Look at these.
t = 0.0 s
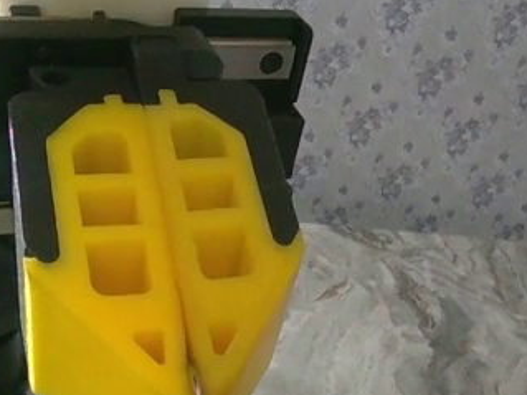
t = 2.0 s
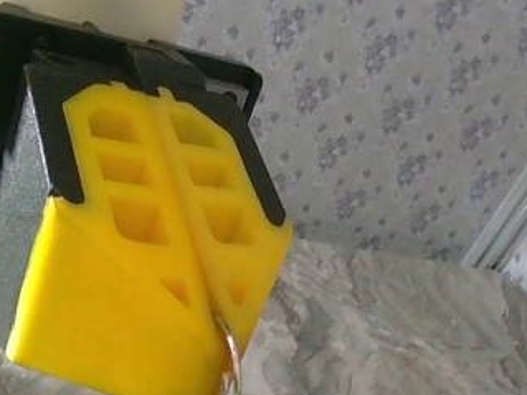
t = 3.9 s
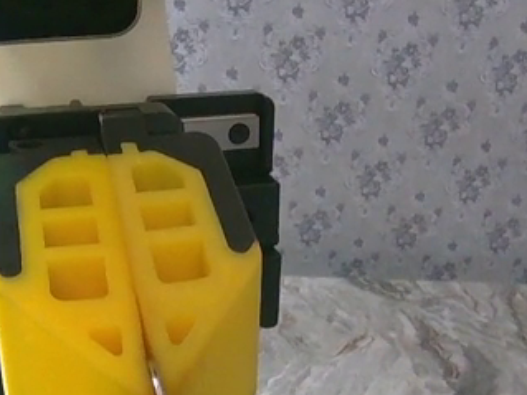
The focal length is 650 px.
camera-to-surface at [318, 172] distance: 73.7 cm
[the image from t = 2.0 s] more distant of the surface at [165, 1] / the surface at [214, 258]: The surface at [165, 1]
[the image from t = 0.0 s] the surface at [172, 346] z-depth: 10.1 cm
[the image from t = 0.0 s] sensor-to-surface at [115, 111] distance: 12.4 cm
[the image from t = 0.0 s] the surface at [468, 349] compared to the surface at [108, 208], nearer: The surface at [108, 208]
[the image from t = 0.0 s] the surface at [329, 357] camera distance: 55.6 cm
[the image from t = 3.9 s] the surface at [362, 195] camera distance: 76.0 cm
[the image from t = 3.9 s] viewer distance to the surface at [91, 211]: 12.2 cm
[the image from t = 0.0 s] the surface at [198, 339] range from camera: 10.2 cm
